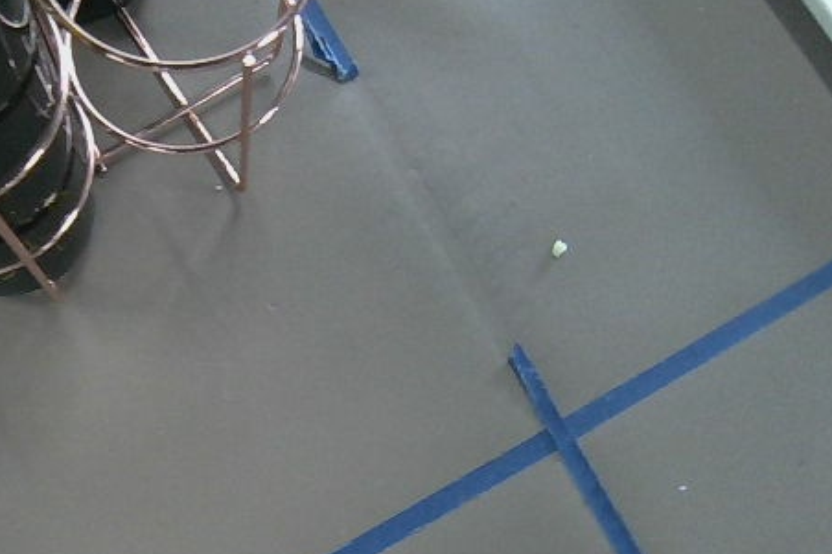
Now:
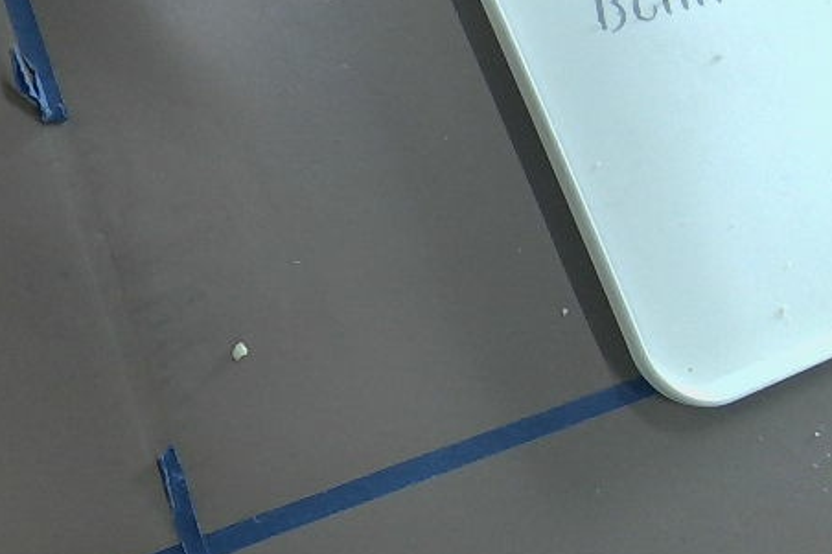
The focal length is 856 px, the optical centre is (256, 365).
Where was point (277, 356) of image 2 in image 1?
[593, 246]
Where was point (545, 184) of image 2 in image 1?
[808, 34]
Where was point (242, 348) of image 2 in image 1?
[560, 245]
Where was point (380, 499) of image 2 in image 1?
[715, 359]
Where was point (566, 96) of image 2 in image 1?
out of view
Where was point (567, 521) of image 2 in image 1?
out of view
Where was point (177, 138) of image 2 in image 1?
[458, 69]
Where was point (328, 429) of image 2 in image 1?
[654, 305]
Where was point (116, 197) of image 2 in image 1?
[418, 134]
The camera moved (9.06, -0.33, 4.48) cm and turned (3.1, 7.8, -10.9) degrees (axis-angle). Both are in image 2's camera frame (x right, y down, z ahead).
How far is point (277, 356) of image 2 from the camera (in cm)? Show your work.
Match in image 1: (593, 246)
Lens distortion: small
Corrected for the turn = (593, 246) rotated by (-3.1, -7.8, 10.9) degrees = (475, 349)
Parallax in x = 475 - 277 = 198 px
Pixels from centre = 475 - 256 = 219 px
Depth = (focal length * move right - pixels from centre * move ahead) / parallax = (856 * 9.06 - 219 * 4.48) / 198 = (7755.36 - 981.12) / 198 = 6774.24 / 198 = 34.2 cm
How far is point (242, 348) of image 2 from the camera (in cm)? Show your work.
Match in image 1: (560, 245)
Lens distortion: small
Corrected for the turn = (560, 245) rotated by (-3.1, -7.8, 10.9) degrees = (446, 342)
Parallax in x = 446 - 242 = 204 px
Pixels from centre = 446 - 256 = 190 px
Depth = (focal length * move right - pixels from centre * move ahead) / parallax = (856 * 9.06 - 190 * 4.48) / 204 = (7755.36 - 851.2) / 204 = 6904.16 / 204 = 33.8 cm
